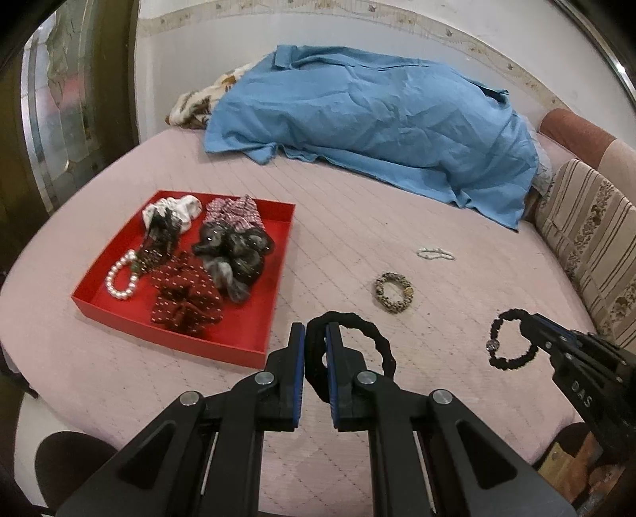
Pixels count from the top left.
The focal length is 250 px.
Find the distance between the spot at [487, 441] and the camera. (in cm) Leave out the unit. 4.2
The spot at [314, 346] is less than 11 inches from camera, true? Yes
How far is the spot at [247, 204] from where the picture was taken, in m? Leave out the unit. 0.328
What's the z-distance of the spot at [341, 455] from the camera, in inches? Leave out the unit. 6.3
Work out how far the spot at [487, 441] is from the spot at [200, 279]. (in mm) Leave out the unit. 213
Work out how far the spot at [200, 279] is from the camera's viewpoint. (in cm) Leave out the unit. 19.2
